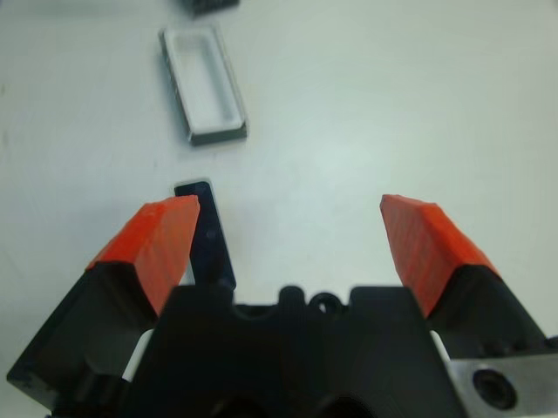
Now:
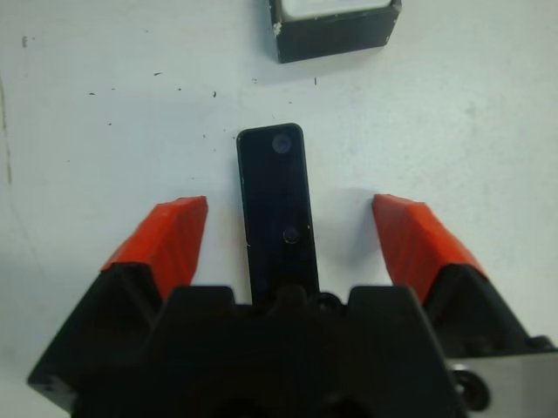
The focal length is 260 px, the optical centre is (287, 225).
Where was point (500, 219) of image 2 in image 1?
[314, 219]
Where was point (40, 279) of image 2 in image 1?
[27, 296]
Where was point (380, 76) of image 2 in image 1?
[247, 155]
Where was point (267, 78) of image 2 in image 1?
[186, 157]
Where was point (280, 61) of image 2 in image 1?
[193, 149]
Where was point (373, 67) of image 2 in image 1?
[243, 151]
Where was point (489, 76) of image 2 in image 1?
[298, 153]
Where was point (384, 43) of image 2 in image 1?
[246, 140]
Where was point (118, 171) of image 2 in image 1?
[90, 215]
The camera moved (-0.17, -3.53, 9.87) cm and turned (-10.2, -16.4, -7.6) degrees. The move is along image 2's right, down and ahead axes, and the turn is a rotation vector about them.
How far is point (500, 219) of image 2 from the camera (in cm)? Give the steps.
Same point in image 1: (314, 219)
Lens distortion: small
With the camera's turn undone = (314, 219) rotated by (10.2, 16.4, 7.6) degrees = (399, 179)
Disparity in x = 399 - 500 = -101 px
Pixels from centre = 399 - 287 = 112 px
Depth = (focal length * move right - pixels from centre * move ahead) / disparity = (260 * (-0.17) - 112 * 9.87) / (-101) = (-44.2 - 1105.44) / (-101) = -1149.64 / (-101) = 11.4 cm
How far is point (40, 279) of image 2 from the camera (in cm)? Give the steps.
Same point in image 1: (27, 296)
Lens distortion: too large to triangulate
Estimated depth: about 13.2 cm
